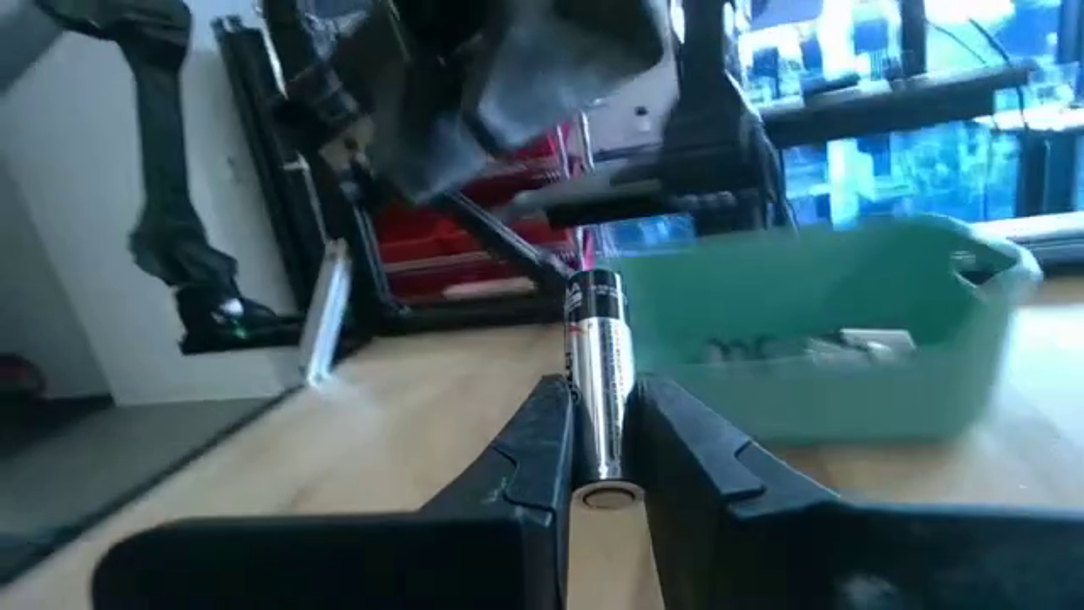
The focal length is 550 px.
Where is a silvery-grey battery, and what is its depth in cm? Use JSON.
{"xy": [600, 370], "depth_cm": 9.5}
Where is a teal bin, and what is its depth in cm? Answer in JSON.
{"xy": [908, 273], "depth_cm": 32.2}
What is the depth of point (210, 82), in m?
2.40
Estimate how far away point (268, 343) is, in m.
0.63
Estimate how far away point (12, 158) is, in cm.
263.5
